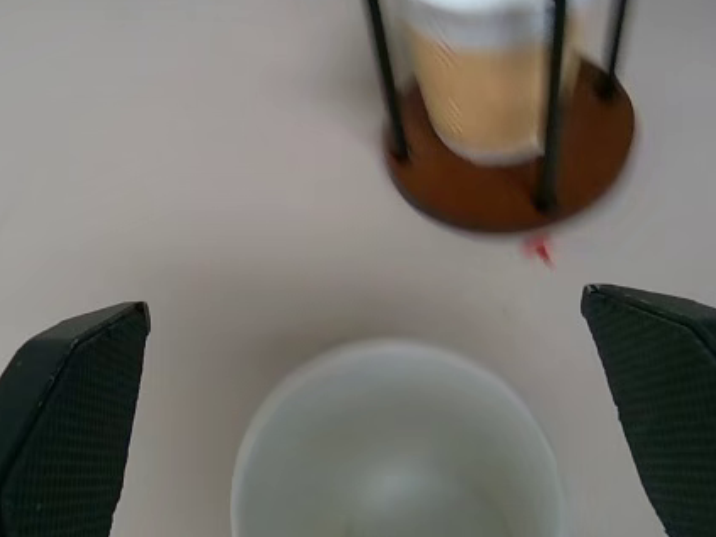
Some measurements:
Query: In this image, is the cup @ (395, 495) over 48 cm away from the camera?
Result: No
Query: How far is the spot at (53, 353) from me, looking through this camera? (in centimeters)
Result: 7.4 cm
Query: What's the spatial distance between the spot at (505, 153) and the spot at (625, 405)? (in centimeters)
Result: 18.6 cm
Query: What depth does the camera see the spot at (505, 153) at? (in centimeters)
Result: 27.3 cm
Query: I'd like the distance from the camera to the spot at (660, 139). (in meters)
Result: 0.290 m
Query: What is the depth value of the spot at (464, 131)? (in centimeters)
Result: 26.6 cm
